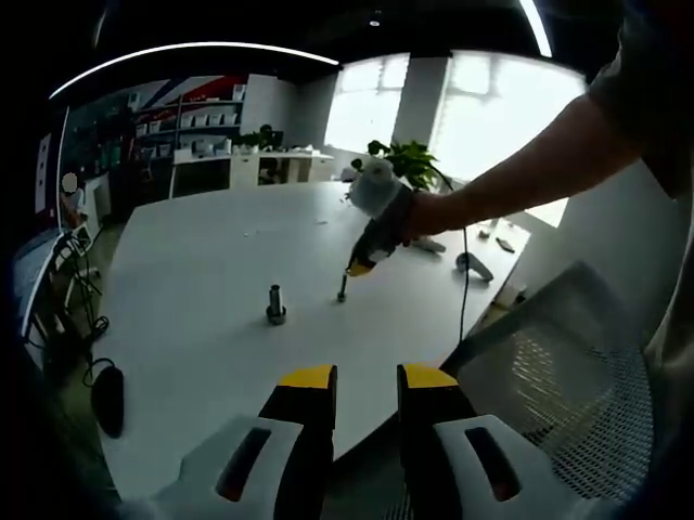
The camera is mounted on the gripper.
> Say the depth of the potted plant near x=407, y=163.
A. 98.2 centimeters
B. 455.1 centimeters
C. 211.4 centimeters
A. 98.2 centimeters
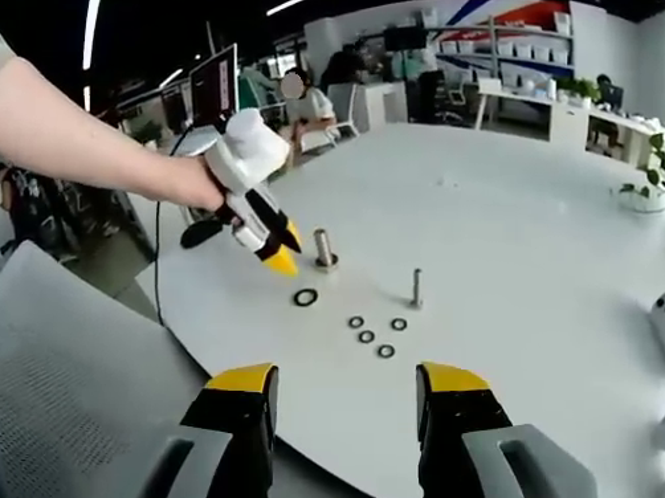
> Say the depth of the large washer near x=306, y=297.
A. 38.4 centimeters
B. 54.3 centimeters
A. 38.4 centimeters
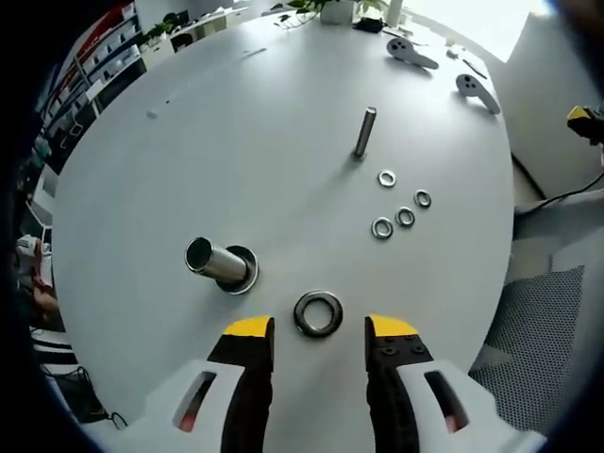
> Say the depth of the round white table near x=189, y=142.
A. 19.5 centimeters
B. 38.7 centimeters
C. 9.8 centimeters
A. 19.5 centimeters
